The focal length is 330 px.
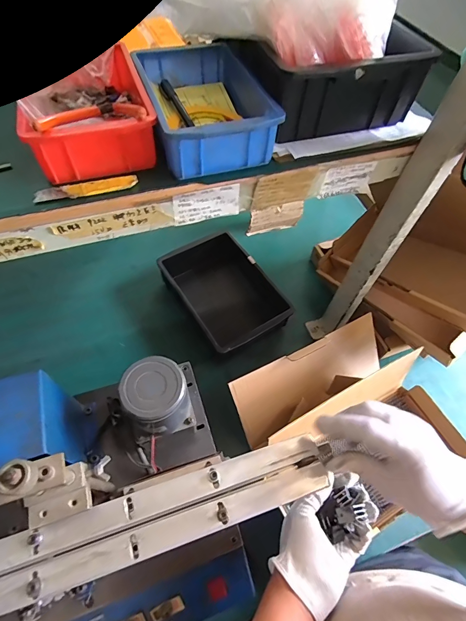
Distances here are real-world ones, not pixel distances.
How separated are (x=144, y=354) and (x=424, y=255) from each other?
0.66 m

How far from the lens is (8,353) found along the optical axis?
2.564 feet

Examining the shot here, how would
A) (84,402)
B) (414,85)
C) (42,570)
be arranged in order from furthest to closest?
(84,402)
(414,85)
(42,570)

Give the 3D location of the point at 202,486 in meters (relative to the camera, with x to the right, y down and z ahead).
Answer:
(-0.031, 0.179, 0.340)

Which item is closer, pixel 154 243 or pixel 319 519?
pixel 319 519

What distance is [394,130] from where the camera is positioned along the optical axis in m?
0.44

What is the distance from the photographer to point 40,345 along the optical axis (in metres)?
0.82

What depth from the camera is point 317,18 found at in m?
0.33

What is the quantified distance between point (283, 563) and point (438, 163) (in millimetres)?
507

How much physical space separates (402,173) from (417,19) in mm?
240

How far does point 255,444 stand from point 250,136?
52.3 cm

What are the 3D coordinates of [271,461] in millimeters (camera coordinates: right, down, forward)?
(41, 159, 353)

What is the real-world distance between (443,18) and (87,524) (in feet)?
2.48

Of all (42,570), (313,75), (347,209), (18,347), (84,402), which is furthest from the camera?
(347,209)

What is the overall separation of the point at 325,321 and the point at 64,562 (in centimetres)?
65.6

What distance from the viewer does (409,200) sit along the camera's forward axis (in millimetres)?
485

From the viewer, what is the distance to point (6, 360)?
77.5cm

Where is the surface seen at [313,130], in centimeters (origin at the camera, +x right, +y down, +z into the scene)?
(10.1, -22.4, 41.5)

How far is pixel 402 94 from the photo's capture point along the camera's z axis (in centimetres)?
41.4

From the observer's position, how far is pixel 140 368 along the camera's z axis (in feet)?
1.29

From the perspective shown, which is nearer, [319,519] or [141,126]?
[141,126]

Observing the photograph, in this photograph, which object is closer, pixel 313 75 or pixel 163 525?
pixel 163 525

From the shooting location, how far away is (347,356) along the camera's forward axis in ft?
2.21
